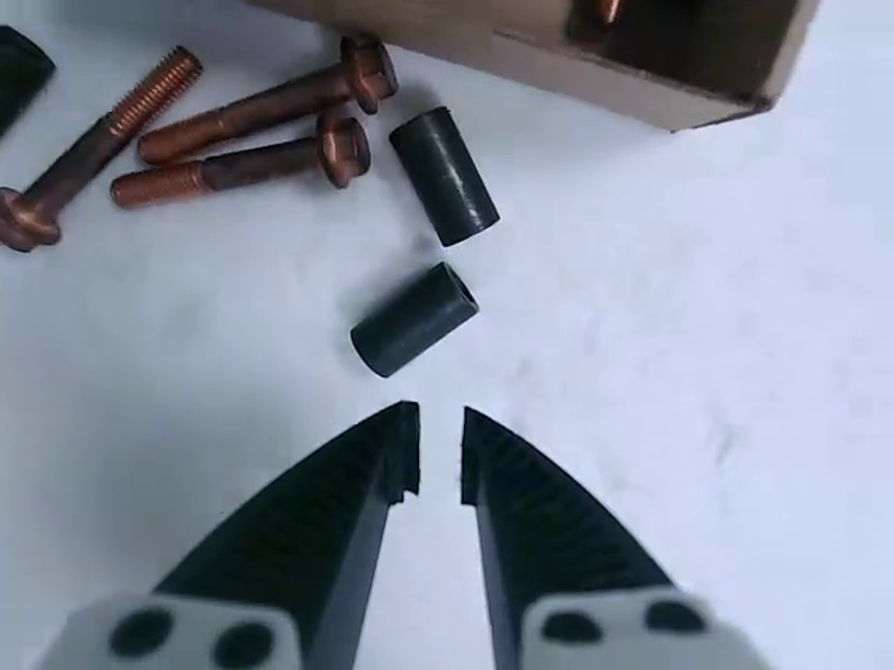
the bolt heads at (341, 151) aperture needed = 13mm
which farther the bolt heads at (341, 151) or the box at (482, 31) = the bolt heads
